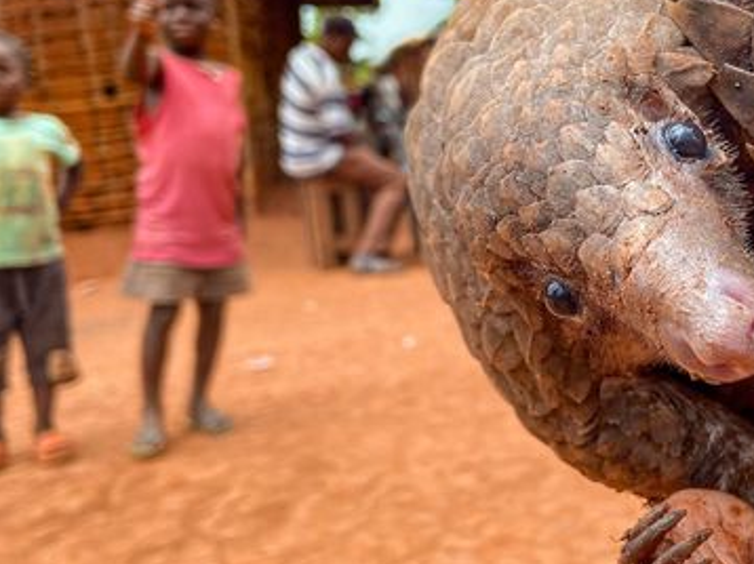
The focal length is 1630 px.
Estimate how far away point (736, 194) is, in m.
1.586
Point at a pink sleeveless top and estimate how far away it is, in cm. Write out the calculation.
Position in the image: (190, 167)
Edge pixels: (186, 266), (194, 62)
Span in pixels = sqrt((194 - 186)^2 + (266 - 62)^2) = 204 px
Physical span: about 48.1 cm
Distance from the camera = focal length * physical span / span in pixels = 1630 * 48.1 / 204 = 384.3 cm
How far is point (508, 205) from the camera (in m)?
1.596
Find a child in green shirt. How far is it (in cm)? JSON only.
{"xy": [5, 236], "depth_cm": 363.6}
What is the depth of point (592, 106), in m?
1.589
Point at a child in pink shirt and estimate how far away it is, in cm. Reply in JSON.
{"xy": [182, 190], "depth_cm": 377.8}
